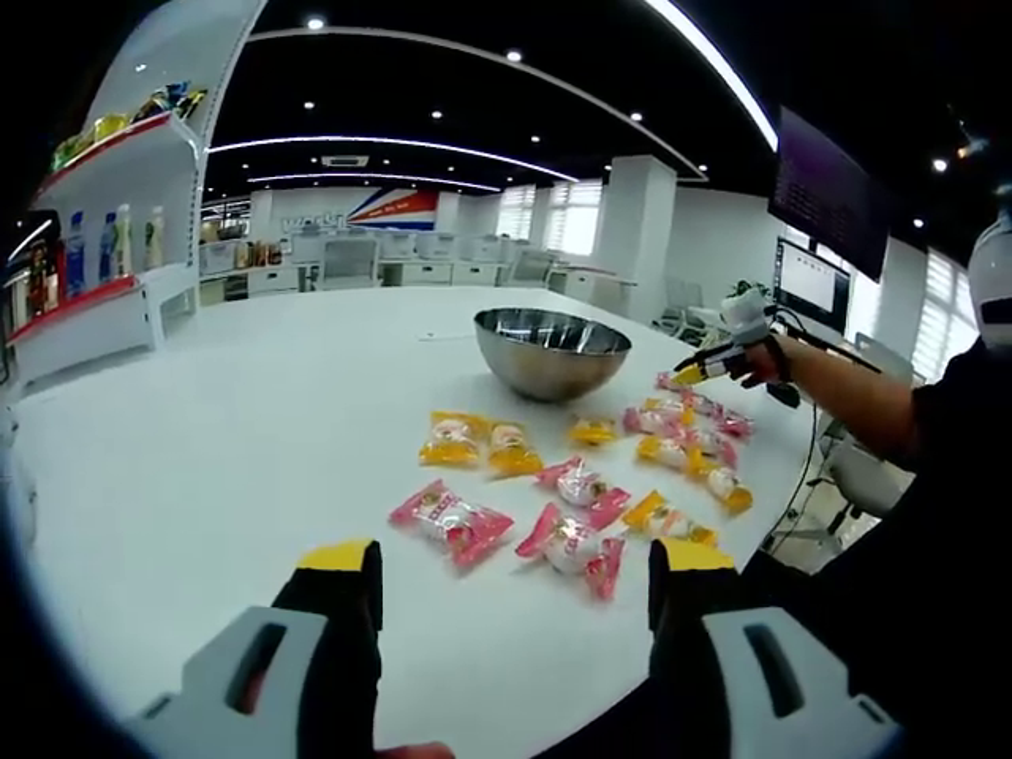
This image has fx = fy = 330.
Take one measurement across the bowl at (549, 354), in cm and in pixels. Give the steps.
Actual span ≈ 16.1 cm
Edge pixels: (483, 354), (626, 354)
Span in pixels = 626 - 483 = 143 px
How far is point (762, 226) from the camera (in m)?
3.345
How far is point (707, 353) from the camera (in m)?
0.478
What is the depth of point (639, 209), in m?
3.679
